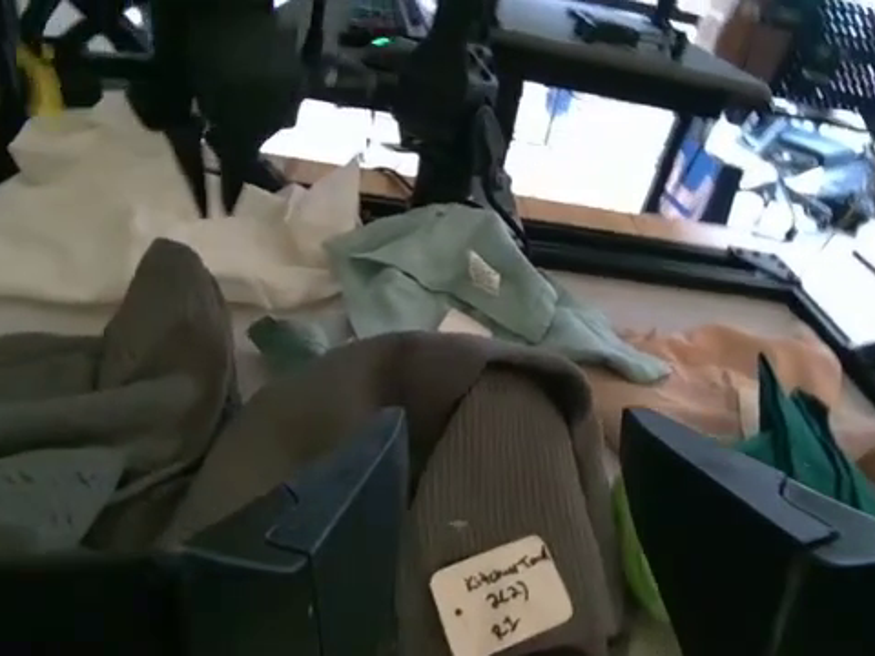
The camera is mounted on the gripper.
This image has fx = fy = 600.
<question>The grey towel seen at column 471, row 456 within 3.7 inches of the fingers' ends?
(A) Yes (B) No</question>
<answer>B</answer>
